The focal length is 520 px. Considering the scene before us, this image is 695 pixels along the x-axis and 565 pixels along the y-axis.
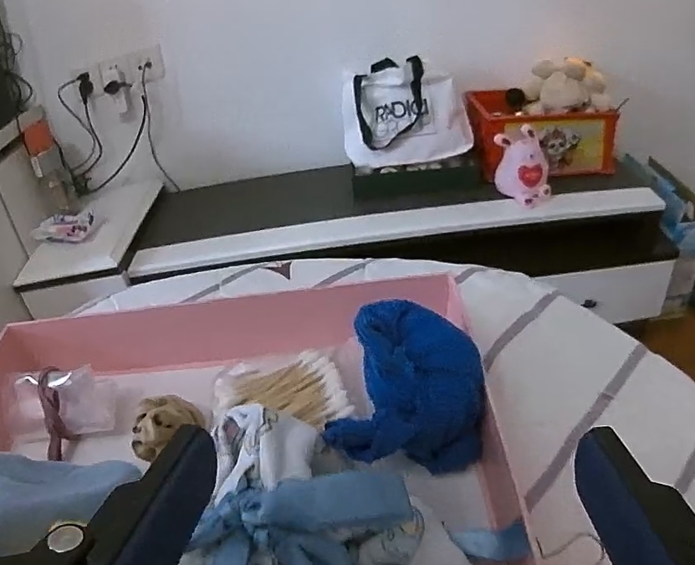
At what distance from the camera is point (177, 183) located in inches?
59.78

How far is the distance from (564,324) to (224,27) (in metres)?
1.276

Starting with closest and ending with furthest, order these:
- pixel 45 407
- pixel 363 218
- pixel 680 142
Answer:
pixel 45 407 < pixel 363 218 < pixel 680 142

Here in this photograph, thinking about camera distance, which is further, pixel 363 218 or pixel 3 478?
pixel 363 218

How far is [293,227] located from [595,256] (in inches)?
28.76

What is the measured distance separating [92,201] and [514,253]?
49.02 inches

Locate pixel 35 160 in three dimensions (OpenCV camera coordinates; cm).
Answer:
(-92.5, -36.3, 129.3)

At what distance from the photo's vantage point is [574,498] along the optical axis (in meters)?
0.225

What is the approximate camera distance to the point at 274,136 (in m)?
1.443

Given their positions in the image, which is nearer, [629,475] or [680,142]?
[629,475]

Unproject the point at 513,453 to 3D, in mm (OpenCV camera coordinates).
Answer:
(87, 91, 255)

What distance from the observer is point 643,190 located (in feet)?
3.851

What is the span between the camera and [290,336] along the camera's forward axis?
34.0 centimetres

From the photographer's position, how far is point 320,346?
343 millimetres

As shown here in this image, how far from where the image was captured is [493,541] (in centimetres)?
17.4

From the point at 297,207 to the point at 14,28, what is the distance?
1085 millimetres

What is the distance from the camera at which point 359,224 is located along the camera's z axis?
3.817 ft

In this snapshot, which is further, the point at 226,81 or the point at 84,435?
the point at 226,81

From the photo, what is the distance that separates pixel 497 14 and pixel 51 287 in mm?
1383

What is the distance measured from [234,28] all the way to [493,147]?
0.758 m

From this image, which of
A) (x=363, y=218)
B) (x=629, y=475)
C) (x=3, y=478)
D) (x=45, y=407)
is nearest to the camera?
(x=629, y=475)

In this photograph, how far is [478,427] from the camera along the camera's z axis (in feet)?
0.767

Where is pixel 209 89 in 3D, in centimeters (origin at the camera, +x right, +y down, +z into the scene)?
(-39.8, -54.4, 136.0)
